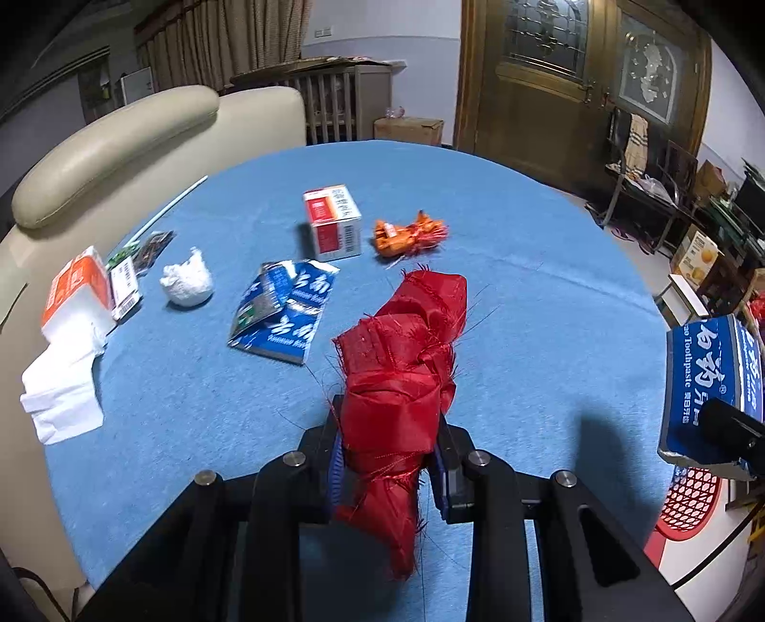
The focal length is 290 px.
Depth of the small red-and-white carton located at (332, 222) from the viewer? No need to be exact. Answer: 26 cm or so.
Compute the depth of the thin white straw in camera coordinates. No need to be exact. Answer: Approximately 43 cm.
Can you estimate how far the thin white straw located at (167, 208) is from the small red-and-white carton located at (332, 222)? No need to be exact. Answer: It's about 43 cm.
